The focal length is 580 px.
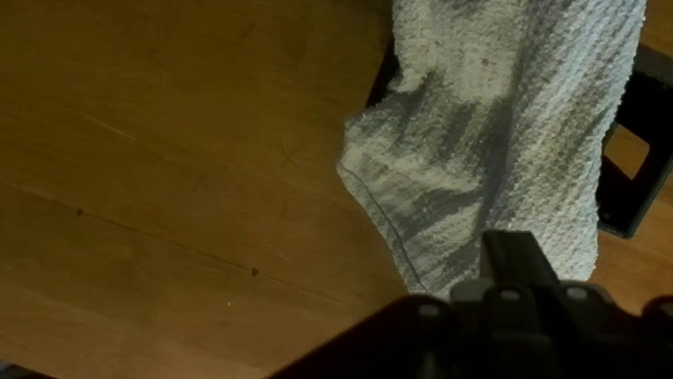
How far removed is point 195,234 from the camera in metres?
0.447

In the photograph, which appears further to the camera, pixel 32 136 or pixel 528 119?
pixel 32 136

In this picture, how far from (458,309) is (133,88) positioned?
350mm

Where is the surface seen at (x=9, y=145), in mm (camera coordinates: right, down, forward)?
(-234, -32, 452)

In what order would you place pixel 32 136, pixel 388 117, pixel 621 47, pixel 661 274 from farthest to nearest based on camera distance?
pixel 32 136
pixel 661 274
pixel 388 117
pixel 621 47

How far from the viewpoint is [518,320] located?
0.115m

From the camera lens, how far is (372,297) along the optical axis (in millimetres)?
434

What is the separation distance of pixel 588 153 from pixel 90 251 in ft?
1.259

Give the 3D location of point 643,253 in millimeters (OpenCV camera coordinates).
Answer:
(213, 44, 383)

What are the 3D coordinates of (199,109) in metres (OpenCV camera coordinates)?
(-0.093, -0.055, 0.415)

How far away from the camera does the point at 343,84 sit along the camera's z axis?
38.9 centimetres

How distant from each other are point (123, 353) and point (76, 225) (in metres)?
0.110

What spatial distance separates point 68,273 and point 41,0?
201mm

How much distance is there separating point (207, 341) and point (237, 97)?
19.6 centimetres

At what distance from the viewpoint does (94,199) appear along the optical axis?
453 mm

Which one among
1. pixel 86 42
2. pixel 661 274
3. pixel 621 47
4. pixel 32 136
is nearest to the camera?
pixel 621 47

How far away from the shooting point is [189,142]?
42.5 cm

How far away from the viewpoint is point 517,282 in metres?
0.132

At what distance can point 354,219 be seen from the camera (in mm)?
417

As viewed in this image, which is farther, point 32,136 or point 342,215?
point 32,136

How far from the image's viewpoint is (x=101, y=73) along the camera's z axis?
42.1 centimetres

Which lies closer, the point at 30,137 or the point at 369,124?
the point at 369,124

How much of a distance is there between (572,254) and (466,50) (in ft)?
0.310
